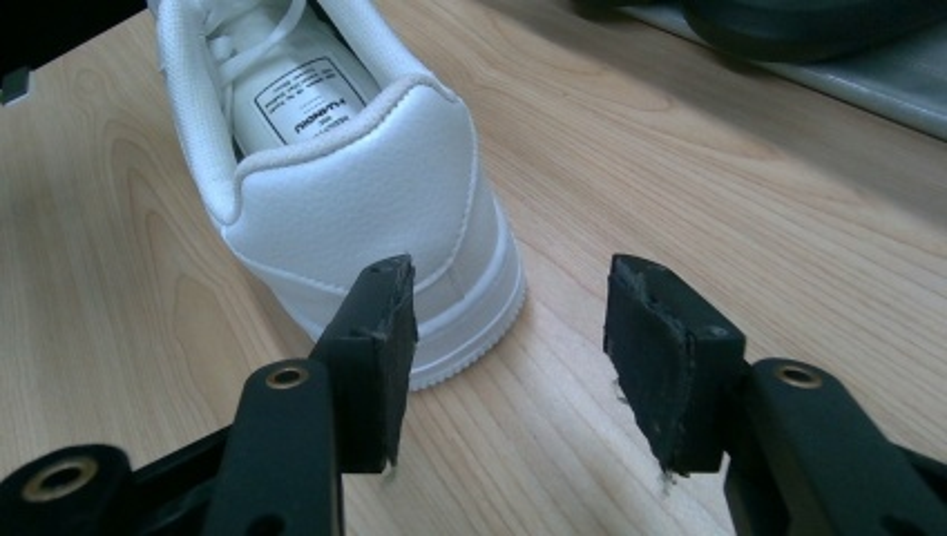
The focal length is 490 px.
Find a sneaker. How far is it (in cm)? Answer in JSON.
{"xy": [340, 199], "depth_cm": 11.4}
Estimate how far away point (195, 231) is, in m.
0.24
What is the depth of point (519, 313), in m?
0.18
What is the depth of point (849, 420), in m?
0.06
